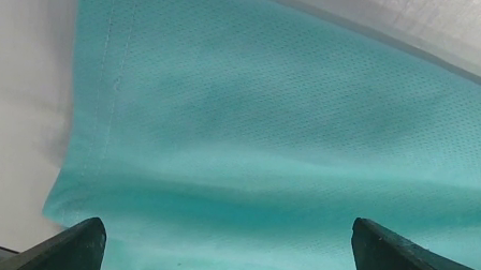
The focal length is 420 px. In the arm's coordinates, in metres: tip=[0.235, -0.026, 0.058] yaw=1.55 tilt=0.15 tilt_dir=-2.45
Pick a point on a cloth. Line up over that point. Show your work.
Cloth: at (293, 161)
Spot straight below the gripper: (236, 155)
Offset right in the image ≈ 0.024 m
Offset up in the image ≈ -0.003 m
Image right, in the arm's axes = (cos(yaw), sin(yaw)) = (cos(1.55), sin(1.55)) = (0.021, 1.000)
Image up, in the arm's axes = (-sin(yaw), cos(yaw)) = (-1.000, 0.021)
Move = offset right × image right + offset up × image up = 0.024 × (0.021, 1.000) + (-0.003) × (-1.000, 0.021) = (0.004, 0.024) m
Target = tip + move = (0.235, -0.026) + (0.004, 0.024) = (0.239, -0.002) m
Length of the move = √(0.004² + 0.024²) = 0.024 m
Lined up to begin with (within 0.02 m)? 0.024 ≥ 0.02, so no
